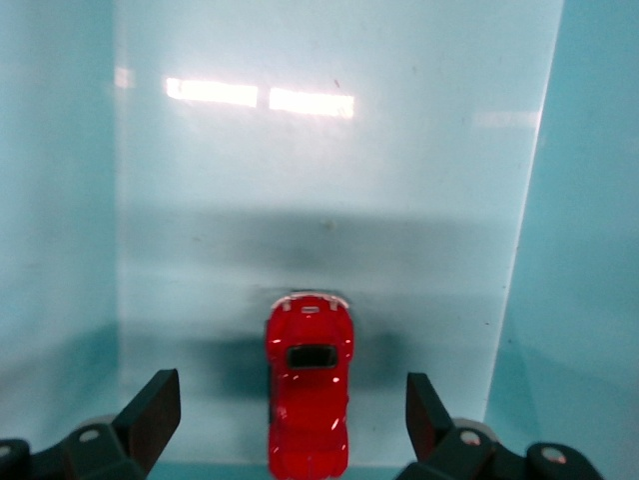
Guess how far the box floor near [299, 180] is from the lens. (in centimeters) 20.2 centimeters.
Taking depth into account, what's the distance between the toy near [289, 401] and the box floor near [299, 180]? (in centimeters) 11.1 centimeters.
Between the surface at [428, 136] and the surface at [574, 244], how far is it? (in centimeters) 8.7 centimeters.
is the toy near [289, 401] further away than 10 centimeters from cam Yep.
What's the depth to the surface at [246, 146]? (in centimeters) 19.7 centimeters.
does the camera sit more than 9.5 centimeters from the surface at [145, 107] Yep.
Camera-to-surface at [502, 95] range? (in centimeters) 20.2 centimeters.
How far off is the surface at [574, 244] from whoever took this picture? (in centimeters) 17.8 centimeters.
